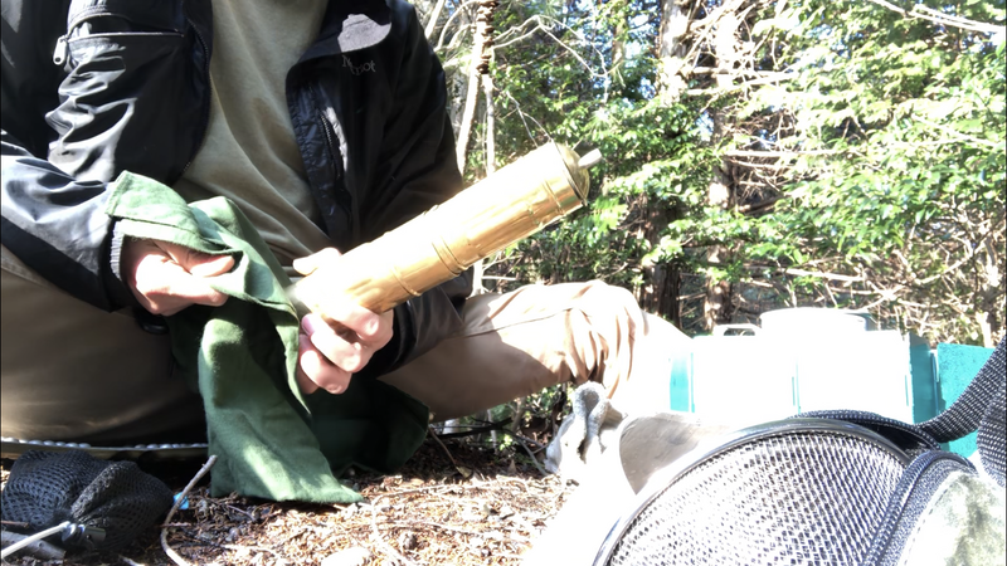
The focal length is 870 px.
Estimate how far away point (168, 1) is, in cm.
79.3
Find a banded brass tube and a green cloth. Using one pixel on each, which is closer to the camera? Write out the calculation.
Banded brass tube: pixel (453, 233), depth ~ 63.2 cm
Green cloth: pixel (263, 364), depth ~ 75.3 cm
Depths: 63.2 < 75.3
Closer: banded brass tube
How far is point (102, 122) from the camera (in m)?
0.754
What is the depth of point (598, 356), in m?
1.008
